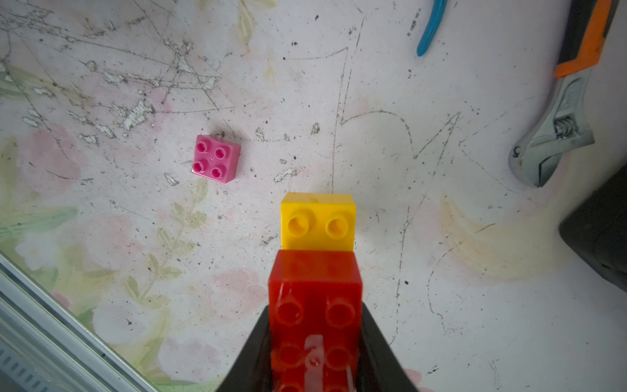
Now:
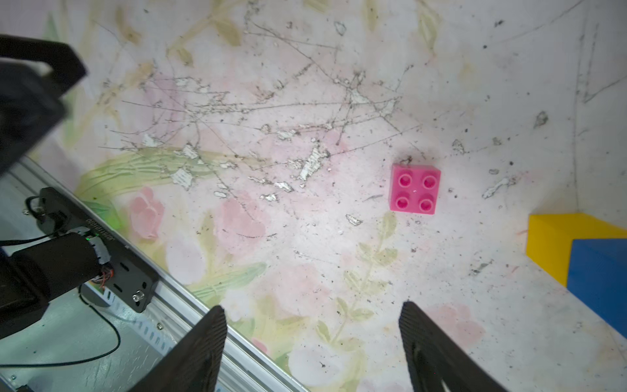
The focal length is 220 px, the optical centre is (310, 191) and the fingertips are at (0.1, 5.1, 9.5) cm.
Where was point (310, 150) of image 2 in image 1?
[136, 101]
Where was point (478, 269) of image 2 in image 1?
[267, 241]
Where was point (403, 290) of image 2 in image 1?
[209, 252]
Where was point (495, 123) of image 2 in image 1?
[286, 122]
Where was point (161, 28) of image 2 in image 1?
out of view
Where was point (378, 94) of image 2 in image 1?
[202, 68]
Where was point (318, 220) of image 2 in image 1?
[137, 173]
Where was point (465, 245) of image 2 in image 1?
[259, 219]
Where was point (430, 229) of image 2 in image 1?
[234, 200]
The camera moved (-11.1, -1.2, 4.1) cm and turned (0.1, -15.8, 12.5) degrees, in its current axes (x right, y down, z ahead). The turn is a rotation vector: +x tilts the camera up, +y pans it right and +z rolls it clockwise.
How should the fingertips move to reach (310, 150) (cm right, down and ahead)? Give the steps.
In image 1: (136, 101)
Lens distortion: small
Without the rotation = (136, 101) rotated by (-0.1, 15.8, -12.5) degrees = (206, 143)
Disparity in x = 206 - 310 = -104 px
Pixels from centre = 206 - 310 = -104 px
Depth = (focal length * move right - pixels from centre * move ahead) / disparity = (220 * (-11.1) - (-104) * 4.1) / (-104) = (-2442 - (-426.4)) / (-104) = -2015.6 / (-104) = 19.4 cm
Right of the camera: about 0.0 cm
Down from the camera: about -3.4 cm
Offset = (right, down, depth) - fingertips = (0.0, -3.4, 19.4) - (0.1, 5.1, 9.5) = (-0.1, -8.5, 9.9) cm
Is that point where the fingertips would close? no
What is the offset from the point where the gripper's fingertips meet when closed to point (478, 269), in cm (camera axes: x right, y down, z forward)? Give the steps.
In image 1: (267, 241)
Lens distortion: small
Without the rotation = (267, 241) rotated by (-0.1, 15.8, -12.5) degrees = (340, 242)
Disparity in x = 340 - 478 = -138 px
Pixels from centre = 340 - 310 = 30 px
Depth = (focal length * move right - pixels from centre * move ahead) / disparity = (220 * (-11.1) - 30 * 4.1) / (-138) = (-2442 - 123) / (-138) = -2565 / (-138) = 18.6 cm
Right of the camera: about 14.3 cm
Down from the camera: about 6.2 cm
Offset = (right, down, depth) - fingertips = (14.3, 6.2, 18.6) - (0.1, 5.1, 9.5) = (14.2, 1.1, 9.1) cm
Is that point where the fingertips would close? no
